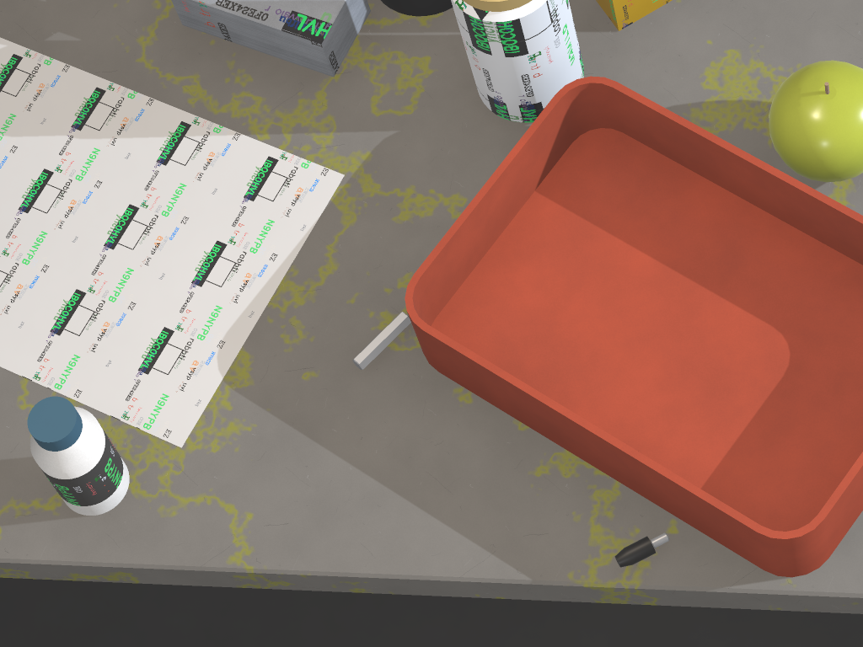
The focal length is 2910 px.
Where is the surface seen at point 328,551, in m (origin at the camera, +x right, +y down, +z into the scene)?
(-0.062, 0.137, 1.752)

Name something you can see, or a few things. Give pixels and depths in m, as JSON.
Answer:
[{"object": "plug", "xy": [640, 550], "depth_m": 1.706}]

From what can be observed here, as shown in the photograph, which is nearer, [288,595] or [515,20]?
[515,20]

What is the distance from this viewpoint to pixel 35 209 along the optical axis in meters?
1.896

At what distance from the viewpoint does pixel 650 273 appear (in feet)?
5.892

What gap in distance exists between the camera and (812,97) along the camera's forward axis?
1757 mm

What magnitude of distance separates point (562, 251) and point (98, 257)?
0.302 m

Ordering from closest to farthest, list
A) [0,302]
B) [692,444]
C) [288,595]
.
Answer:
[692,444], [0,302], [288,595]

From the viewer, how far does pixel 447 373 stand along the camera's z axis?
70.26 inches

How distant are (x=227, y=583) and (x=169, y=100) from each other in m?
0.339

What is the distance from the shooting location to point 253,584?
1774mm

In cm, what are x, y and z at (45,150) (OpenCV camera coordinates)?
(-25.4, -11.4, 191.5)

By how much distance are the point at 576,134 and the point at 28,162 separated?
36.4 centimetres

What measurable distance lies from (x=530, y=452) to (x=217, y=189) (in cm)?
28.4

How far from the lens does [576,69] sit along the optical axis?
1.840 meters

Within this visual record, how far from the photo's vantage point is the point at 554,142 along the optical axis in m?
1.823

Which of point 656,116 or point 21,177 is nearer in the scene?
point 656,116

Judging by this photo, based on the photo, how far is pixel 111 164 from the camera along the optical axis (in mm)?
1902
